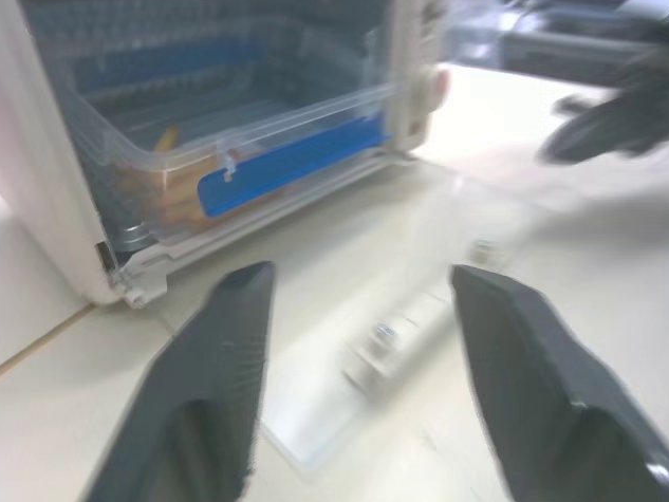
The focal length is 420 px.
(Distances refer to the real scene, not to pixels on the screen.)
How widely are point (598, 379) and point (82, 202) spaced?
0.684 ft

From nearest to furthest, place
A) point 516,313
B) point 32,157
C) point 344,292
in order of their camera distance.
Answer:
point 516,313 < point 32,157 < point 344,292

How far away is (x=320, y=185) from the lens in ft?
1.006

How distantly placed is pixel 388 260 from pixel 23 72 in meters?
0.214

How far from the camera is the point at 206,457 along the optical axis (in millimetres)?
62

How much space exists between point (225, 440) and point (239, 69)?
1.303ft

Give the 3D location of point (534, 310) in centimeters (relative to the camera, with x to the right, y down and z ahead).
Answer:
(3.4, 1.0, 7.1)

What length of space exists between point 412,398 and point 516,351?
143 millimetres

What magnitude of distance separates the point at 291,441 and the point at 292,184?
6.49 inches

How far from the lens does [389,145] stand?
1.140 feet

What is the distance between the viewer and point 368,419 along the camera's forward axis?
0.631 feet

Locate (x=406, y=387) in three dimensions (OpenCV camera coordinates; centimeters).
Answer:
(3.5, 6.7, 20.4)

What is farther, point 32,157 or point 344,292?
point 344,292

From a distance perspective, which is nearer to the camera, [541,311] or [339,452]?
[541,311]

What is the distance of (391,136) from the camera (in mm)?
343

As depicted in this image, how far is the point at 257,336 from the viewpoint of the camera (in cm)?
7.9

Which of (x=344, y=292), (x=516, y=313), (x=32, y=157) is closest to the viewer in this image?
(x=516, y=313)

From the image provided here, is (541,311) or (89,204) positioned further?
(89,204)

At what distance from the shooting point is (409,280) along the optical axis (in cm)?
26.7

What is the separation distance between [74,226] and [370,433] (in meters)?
0.170

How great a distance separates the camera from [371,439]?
0.608 feet

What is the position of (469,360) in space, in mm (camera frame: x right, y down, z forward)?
(28, 23, 87)

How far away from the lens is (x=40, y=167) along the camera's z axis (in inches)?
6.89
